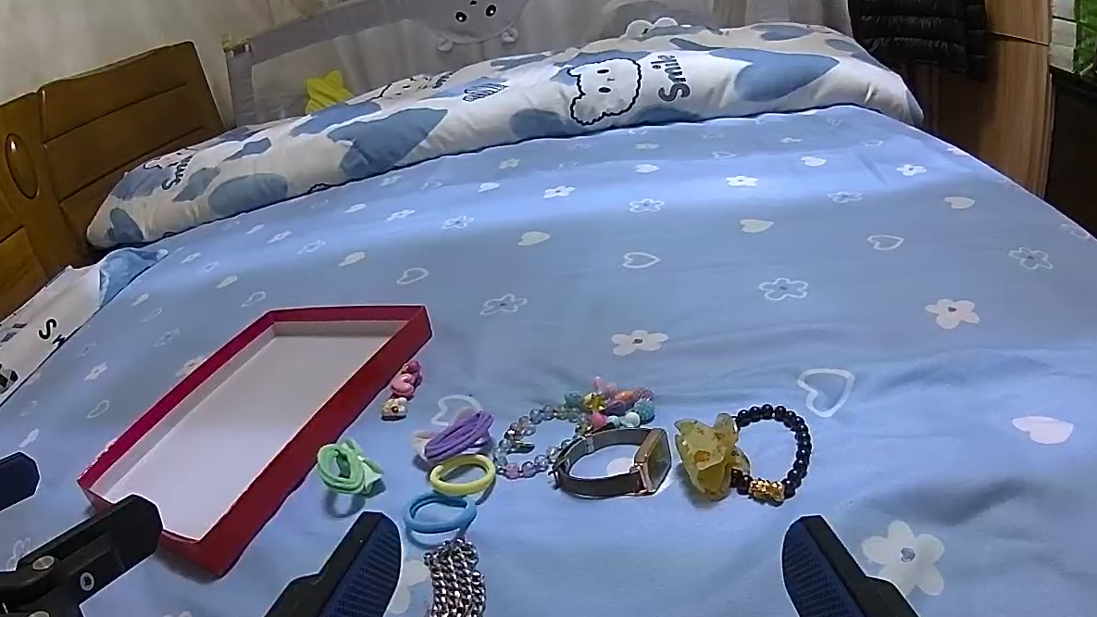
> Estimate depth: the watch at <649, 468>. [centimetres]
~28.9 centimetres.
> I'm wondering whether the watch at <649, 468> is less wide than 10 centimetres. Answer yes or no.
Yes.
